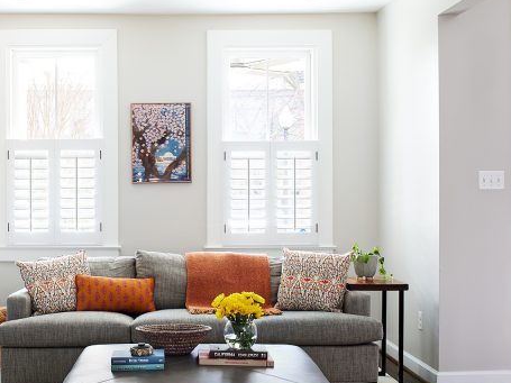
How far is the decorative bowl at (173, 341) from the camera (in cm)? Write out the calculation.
Edges: (135, 330), (211, 330)
Real size ~ 37.5 cm
Apparent size = 211 - 135 = 76 px
Focal length ~ 700 px
Depth = focal length * real size / apparent size = 700 * 37.5 / 76 = 345.4 cm
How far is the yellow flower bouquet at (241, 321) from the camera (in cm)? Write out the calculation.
Edges: (242, 291), (242, 350)
Real size ~ 28.6 cm
Apparent size = 350 - 291 = 59 px
Depth = focal length * real size / apparent size = 700 * 28.6 / 59 = 339.3 cm
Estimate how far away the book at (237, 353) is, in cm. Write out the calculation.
Edges: (208, 352), (267, 355)
Real size ~ 28.5 cm
Apparent size = sqrt((267 - 208)**2 + (355 - 352)**2) = 59 px
Depth = focal length * real size / apparent size = 700 * 28.5 / 59 = 338.1 cm
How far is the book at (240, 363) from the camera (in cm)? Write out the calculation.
Edges: (197, 357), (273, 360)
Real size ~ 36.3 cm
Apparent size = sqrt((273 - 197)**2 + (360 - 357)**2) = 76 px
Depth = focal length * real size / apparent size = 700 * 36.3 / 76 = 334.3 cm
